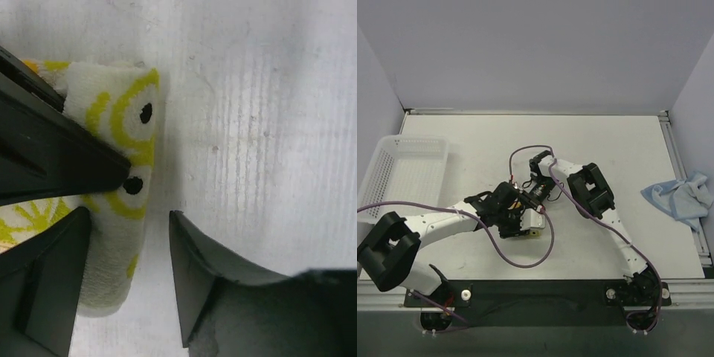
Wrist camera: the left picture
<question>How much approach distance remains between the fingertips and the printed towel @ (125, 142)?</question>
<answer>Approx. 1.9 centimetres.</answer>
